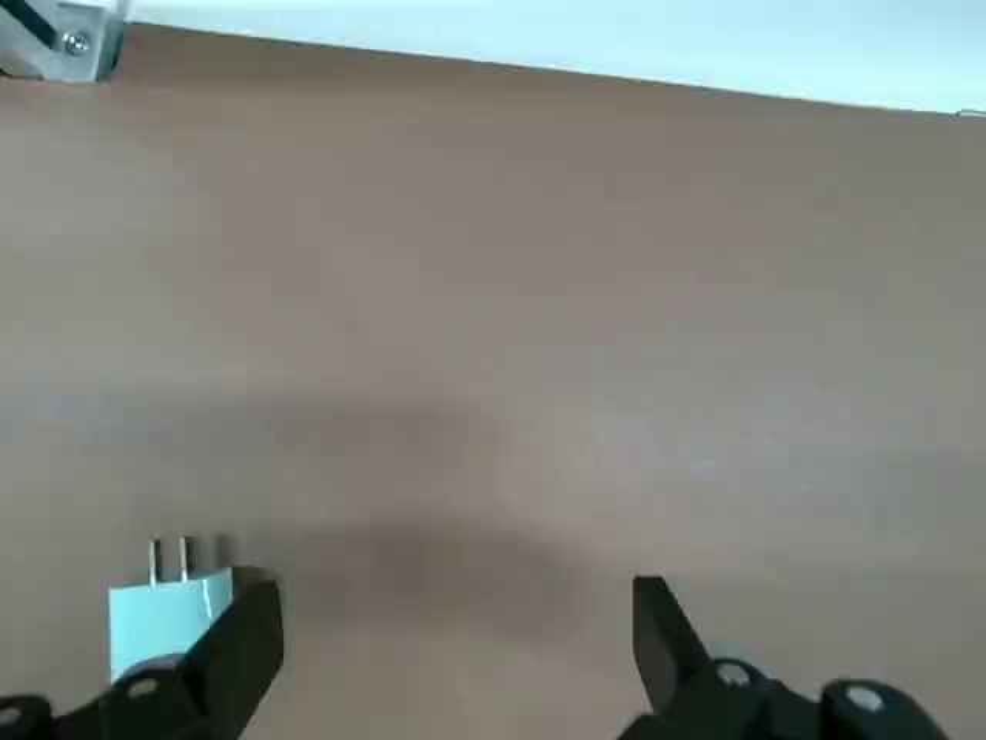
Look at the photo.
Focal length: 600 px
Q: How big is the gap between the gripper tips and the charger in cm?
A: Approximately 15.1 cm.
